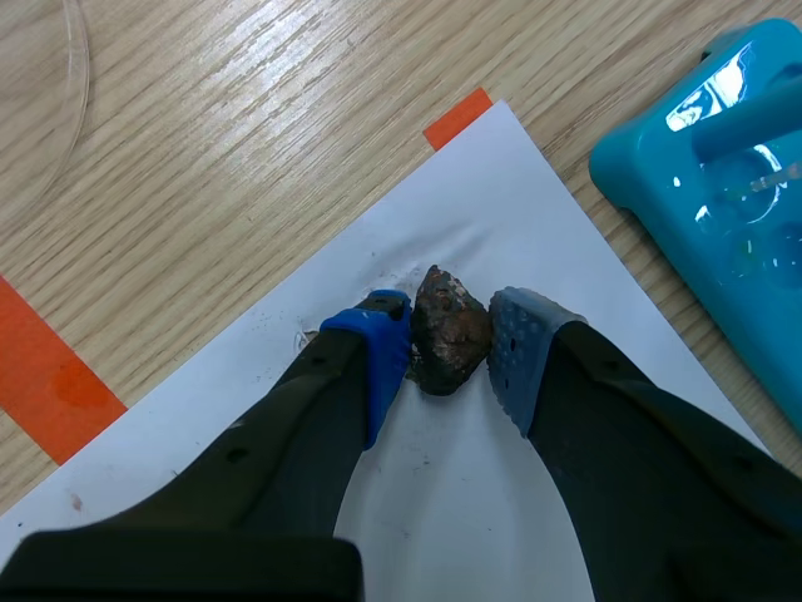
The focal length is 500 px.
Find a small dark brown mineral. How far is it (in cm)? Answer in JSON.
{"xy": [450, 336], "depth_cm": 10.4}
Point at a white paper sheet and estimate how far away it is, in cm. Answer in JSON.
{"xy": [501, 503], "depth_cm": 12.5}
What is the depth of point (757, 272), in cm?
11.9
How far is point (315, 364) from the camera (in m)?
0.101
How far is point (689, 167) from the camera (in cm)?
11.5
